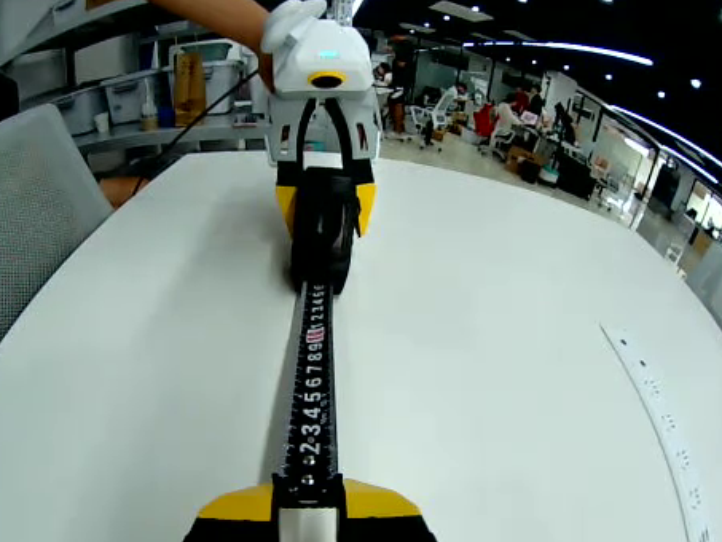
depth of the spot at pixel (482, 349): 240 mm
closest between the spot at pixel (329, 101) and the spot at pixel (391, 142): the spot at pixel (329, 101)
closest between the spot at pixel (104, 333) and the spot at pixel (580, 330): the spot at pixel (104, 333)
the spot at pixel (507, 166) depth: 4206 mm
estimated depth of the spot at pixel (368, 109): 285 mm
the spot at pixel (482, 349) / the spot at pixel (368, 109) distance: 226 mm
